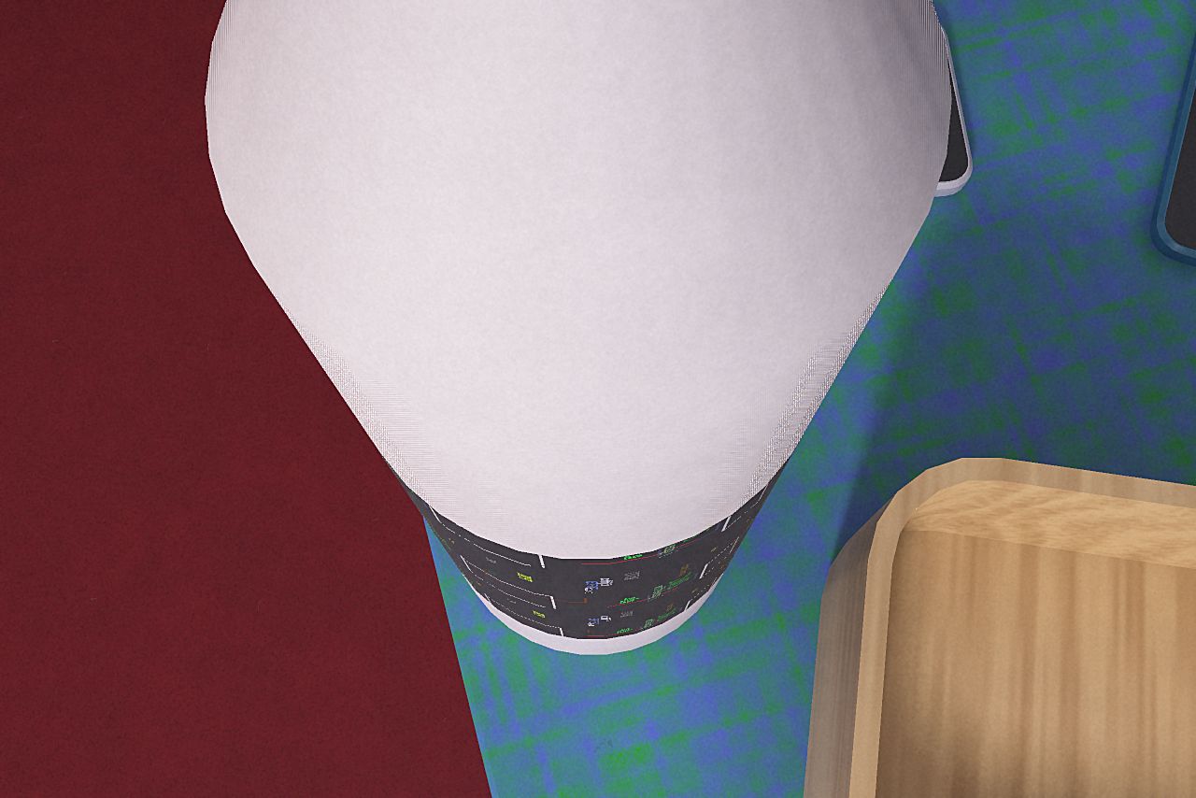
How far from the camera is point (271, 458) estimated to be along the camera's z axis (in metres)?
1.28

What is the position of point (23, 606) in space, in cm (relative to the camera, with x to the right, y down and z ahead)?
(-61.2, 22.2, 122.8)

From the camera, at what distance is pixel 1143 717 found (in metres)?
0.33

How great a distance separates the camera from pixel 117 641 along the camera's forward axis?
1.22m

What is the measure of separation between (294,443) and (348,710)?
0.30 meters

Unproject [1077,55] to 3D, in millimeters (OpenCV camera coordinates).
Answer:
(170, -122, 408)

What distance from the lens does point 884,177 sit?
11.9 cm

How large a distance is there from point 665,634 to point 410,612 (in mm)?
920

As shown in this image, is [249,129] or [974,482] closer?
[249,129]

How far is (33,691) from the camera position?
1.20m

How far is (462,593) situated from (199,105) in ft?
4.06

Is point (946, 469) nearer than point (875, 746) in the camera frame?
No

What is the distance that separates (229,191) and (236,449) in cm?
121.1

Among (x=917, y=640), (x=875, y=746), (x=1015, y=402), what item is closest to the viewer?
(x=875, y=746)

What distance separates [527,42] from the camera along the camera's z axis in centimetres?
9.3

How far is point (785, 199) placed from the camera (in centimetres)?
11.0

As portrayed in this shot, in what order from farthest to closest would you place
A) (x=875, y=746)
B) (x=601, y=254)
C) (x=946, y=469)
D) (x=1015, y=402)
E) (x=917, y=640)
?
1. (x=1015, y=402)
2. (x=917, y=640)
3. (x=946, y=469)
4. (x=875, y=746)
5. (x=601, y=254)

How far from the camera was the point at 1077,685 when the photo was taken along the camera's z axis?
33.7cm

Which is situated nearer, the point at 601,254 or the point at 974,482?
the point at 601,254

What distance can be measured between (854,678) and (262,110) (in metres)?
0.22

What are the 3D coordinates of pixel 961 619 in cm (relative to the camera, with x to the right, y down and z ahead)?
(10.8, 6.6, 34.3)

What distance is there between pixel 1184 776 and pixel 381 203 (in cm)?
31.6

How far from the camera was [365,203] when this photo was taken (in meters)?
0.11
